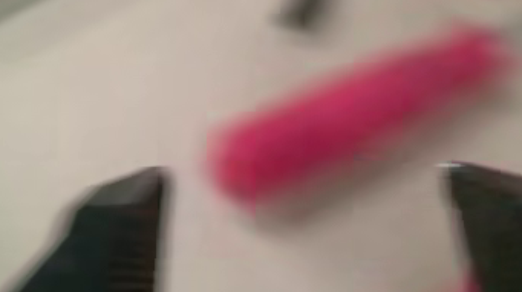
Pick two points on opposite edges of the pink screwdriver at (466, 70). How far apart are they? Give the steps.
True span ≈ 1.9 cm
Edge pixels: (450, 33), (477, 94)
Span in the image = √((477 − 450)² + (94 − 33)²) = 67 px
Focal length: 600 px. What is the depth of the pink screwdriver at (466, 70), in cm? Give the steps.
Distance from the camera = focal length × true span / span in the image = 600 × 1.9 / 67 = 17.0 cm
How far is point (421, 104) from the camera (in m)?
0.161
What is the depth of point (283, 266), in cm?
15.0
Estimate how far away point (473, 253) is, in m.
0.092
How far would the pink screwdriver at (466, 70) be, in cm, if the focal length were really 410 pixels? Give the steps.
Distance from the camera = focal length × true span / span in the image = 410 × 1.9 / 67 = 11.6 cm
